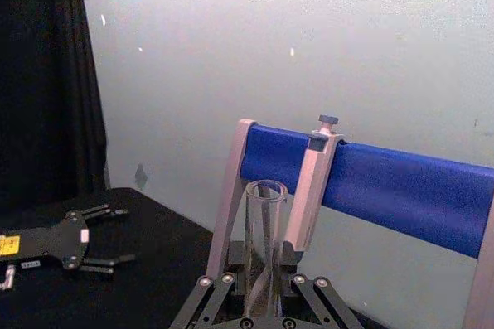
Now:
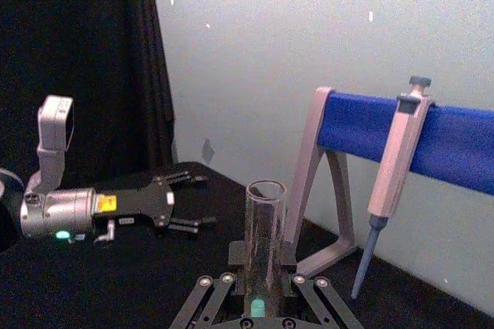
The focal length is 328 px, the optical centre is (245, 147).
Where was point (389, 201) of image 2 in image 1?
[303, 235]
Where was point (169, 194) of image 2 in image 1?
[84, 231]
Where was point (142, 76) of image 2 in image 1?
[70, 97]
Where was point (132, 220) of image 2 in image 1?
[37, 262]
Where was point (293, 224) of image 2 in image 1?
[217, 258]
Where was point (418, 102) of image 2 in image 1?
[326, 139]
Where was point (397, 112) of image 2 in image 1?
[308, 147]
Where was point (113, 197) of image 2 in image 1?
[16, 238]
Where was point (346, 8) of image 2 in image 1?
[270, 42]
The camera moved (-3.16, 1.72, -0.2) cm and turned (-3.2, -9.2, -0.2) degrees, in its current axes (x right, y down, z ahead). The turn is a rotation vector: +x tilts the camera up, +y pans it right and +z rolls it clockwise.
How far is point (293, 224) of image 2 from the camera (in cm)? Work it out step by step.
Match in image 1: (217, 258)
Lens distortion: small
Without the rotation = (217, 258) rotated by (3.2, 9.2, 0.2) degrees = (269, 238)
Shift in x = 269 - 293 = -24 px
Pixels from centre = 269 - 245 = 24 px
Depth = (focal length × move right - pixels from centre × move ahead) / shift = (328 × (-3.16) - 24 × (-0.2)) / (-24) = (-1036.48 - (-4.8)) / (-24) = -1031.68 / (-24) = 43.0 cm
